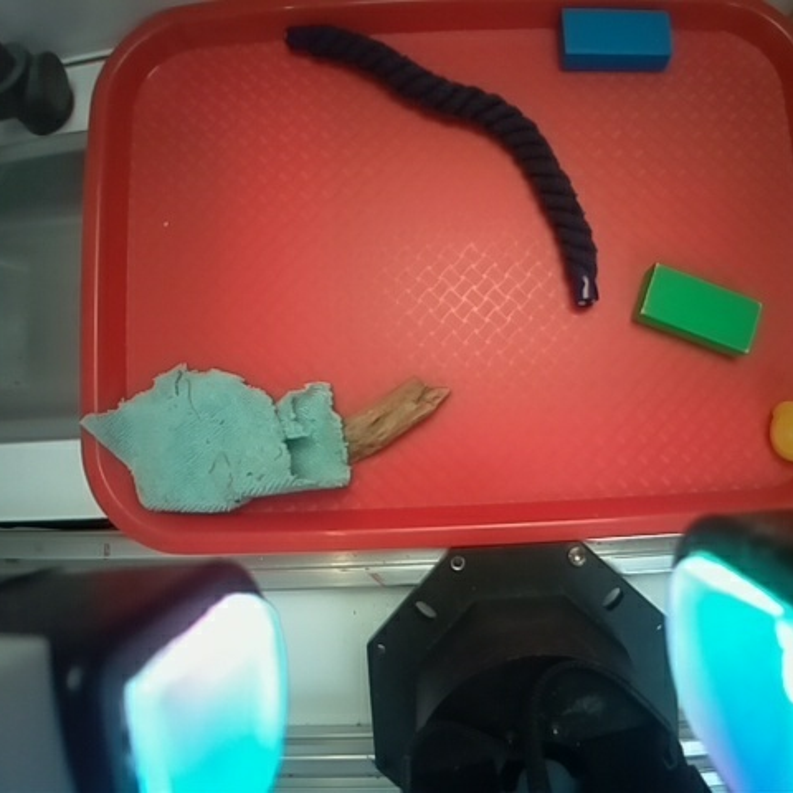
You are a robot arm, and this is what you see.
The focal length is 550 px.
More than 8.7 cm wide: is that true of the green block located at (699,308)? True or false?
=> false
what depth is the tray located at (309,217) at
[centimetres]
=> It's about 30.9 cm away.
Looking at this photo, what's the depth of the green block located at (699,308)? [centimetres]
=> Estimated at 30.0 cm.
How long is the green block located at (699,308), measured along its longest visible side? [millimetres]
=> I'd guess 68 mm.
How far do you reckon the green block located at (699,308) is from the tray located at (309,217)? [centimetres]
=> approx 22.6 cm
